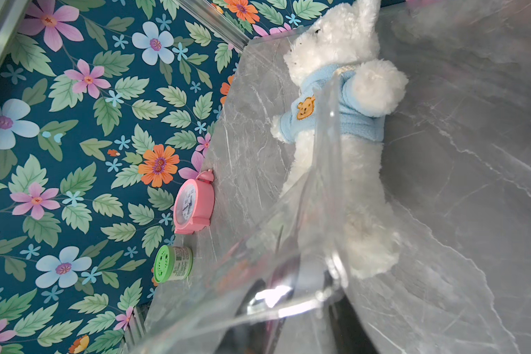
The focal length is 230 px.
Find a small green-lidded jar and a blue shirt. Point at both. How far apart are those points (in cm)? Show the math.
Small green-lidded jar: at (173, 261), depth ~ 48.8 cm
Blue shirt: at (359, 124), depth ~ 24.1 cm
Offset across the image ~ 39.1 cm
Depth offset = 48.8 - 24.1 = 24.7 cm
Straight-line distance = sqrt(offset across the image**2 + depth offset**2) = sqrt(39.1**2 + 24.7**2) = 46.2 cm
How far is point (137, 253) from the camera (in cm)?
61.9
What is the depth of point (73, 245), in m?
0.526
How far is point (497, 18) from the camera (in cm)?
26.1
